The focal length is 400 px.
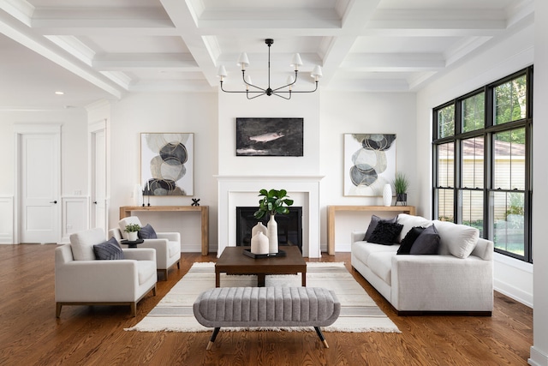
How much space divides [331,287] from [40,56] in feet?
14.2

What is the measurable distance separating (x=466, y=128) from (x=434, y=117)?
106cm

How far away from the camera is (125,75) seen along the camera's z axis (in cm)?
650

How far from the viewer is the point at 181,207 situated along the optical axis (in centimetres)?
676

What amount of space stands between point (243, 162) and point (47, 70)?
10.1 ft

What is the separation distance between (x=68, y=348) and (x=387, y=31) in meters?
4.11

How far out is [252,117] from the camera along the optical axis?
21.9 ft

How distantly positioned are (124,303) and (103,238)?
0.84 m

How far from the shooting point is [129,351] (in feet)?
9.65

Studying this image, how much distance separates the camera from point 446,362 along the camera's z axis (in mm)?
2777

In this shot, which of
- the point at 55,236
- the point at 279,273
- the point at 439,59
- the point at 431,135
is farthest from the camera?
the point at 55,236

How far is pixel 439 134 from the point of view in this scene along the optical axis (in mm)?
6402

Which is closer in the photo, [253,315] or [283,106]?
[253,315]

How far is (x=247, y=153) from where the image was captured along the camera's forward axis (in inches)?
264

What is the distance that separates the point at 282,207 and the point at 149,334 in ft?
6.18

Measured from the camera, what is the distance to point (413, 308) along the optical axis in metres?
3.71

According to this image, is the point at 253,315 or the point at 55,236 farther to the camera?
the point at 55,236

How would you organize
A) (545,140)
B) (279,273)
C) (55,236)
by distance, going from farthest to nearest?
(55,236), (279,273), (545,140)

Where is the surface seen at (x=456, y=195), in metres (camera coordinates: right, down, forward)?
(2.62, 0.17, 5.77)

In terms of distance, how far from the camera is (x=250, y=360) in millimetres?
2795

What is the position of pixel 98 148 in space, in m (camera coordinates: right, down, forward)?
(-3.47, -0.68, 7.93)

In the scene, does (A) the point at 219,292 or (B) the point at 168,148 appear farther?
(B) the point at 168,148

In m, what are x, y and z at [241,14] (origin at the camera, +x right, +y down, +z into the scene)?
(-0.33, -1.72, 4.11)
